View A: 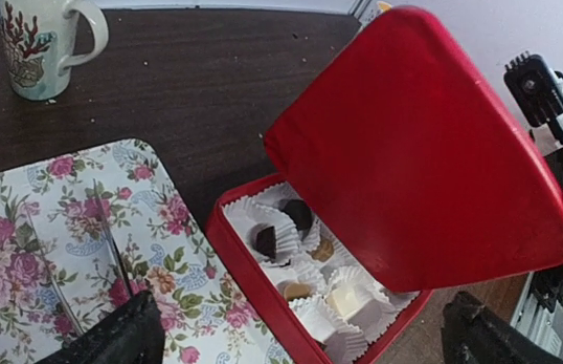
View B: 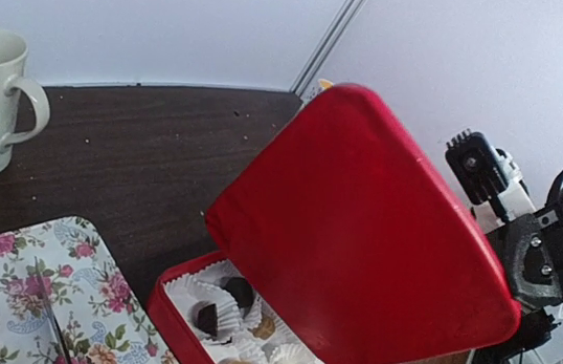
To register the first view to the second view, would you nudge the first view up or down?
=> down
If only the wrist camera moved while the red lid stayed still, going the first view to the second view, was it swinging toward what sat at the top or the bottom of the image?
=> the top
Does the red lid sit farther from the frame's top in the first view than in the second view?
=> no
